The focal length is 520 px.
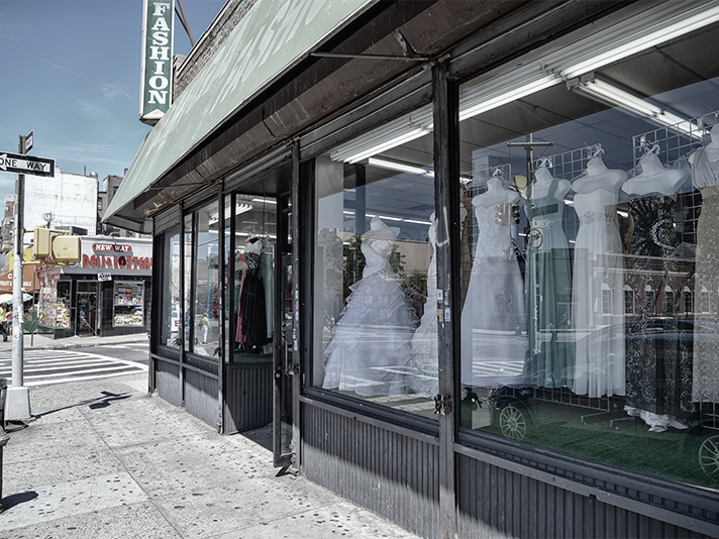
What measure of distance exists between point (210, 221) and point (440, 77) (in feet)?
17.6

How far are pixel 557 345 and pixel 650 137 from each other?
1.55 m

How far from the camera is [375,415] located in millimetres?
4195

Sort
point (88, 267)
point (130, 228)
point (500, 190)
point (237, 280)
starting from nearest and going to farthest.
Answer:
point (500, 190) → point (237, 280) → point (130, 228) → point (88, 267)

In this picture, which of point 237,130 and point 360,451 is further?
point 237,130

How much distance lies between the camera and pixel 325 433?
15.7ft

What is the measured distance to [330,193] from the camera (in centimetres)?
527

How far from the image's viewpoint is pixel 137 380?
11937mm

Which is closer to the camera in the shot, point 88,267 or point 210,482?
point 210,482

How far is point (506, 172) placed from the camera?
399 cm

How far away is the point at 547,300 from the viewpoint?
147 inches

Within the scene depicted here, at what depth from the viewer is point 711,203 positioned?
3.08m

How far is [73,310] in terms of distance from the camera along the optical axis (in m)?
23.6

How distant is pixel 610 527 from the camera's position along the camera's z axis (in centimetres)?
249

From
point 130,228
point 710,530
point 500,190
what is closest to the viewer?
point 710,530

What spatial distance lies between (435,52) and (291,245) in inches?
114

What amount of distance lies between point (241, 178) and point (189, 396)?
12.4 ft

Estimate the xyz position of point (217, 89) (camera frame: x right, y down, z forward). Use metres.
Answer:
(-1.50, -1.90, 5.48)

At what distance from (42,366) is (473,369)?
566 inches

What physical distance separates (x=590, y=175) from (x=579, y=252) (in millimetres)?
571

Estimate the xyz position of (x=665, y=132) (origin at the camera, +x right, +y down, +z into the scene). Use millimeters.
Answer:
(2052, -916, 3477)

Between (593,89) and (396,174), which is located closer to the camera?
(593,89)

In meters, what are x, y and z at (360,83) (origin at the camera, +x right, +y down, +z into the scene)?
(0.00, -1.36, 3.80)
